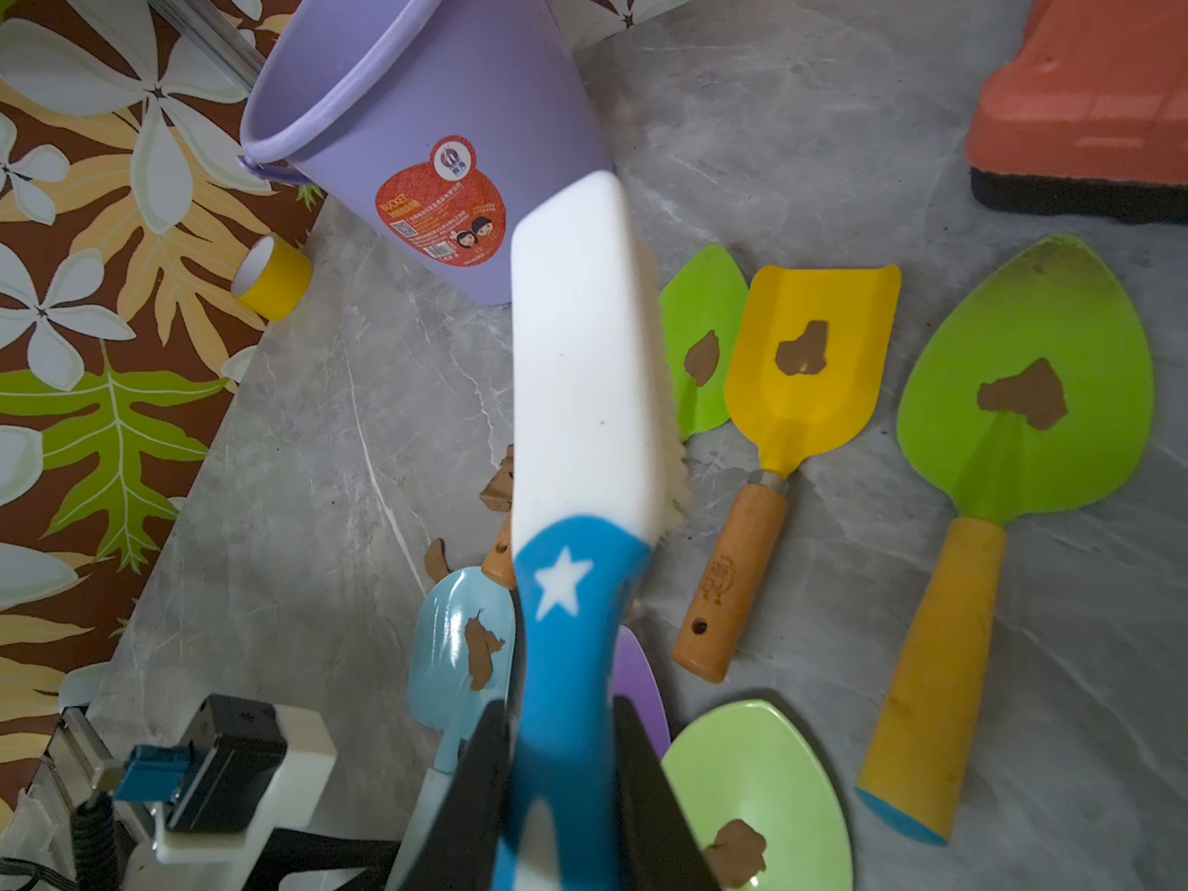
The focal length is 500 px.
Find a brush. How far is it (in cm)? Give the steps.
Location: (601, 490)
Edge pixels: (511, 530), (663, 534)
Apparent size = √((663 − 511)² + (534 − 530)²) = 152 px
Physical size ≈ 3.0 cm
Distance = focal length × physical size ÷ apparent size = 500 × 3.0 ÷ 152 = 9.9 cm
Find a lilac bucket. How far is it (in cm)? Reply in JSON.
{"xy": [423, 103], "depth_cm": 25.3}
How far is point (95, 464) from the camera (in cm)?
55.5
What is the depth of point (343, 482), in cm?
42.9
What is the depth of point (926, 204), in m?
0.249
